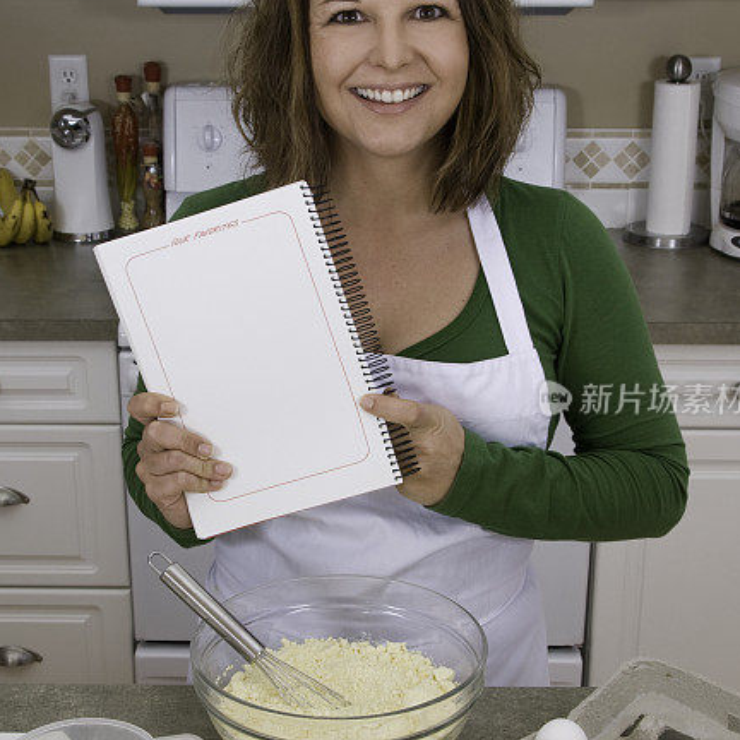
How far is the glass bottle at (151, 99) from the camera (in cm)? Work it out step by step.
Edge pixels: (153, 60), (150, 144)
Physical span ≈ 16.8 cm
Span in pixels = √((153 - 150)² + (144 - 60)²) = 84 px
Focal length ≈ 1300 px
Distance from the camera = focal length · physical span / span in pixels = 1300 · 16.8 / 84 = 260.0 cm
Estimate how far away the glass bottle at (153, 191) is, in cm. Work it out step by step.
Edge pixels: (153, 143), (152, 227)
Physical span ≈ 16.6 cm
Span in pixels = √((153 - 152)² + (227 - 143)²) = 84 px
Distance from the camera = focal length · physical span / span in pixels = 1300 · 16.6 / 84 = 256.9 cm
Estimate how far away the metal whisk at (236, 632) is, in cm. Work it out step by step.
Edge pixels: (149, 554), (341, 708)
Physical span ≈ 18.8 cm
Span in pixels = √((341 - 149)² + (708 - 554)²) = 246 px
Distance from the camera = focal length · physical span / span in pixels = 1300 · 18.8 / 246 = 99.3 cm
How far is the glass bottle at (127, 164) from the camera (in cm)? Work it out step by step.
Edge pixels: (125, 75), (125, 233)
Physical span ≈ 31.3 cm
Span in pixels = 233 - 75 = 158 px
Distance from the camera = focal length · physical span / span in pixels = 1300 · 31.3 / 158 = 257.5 cm
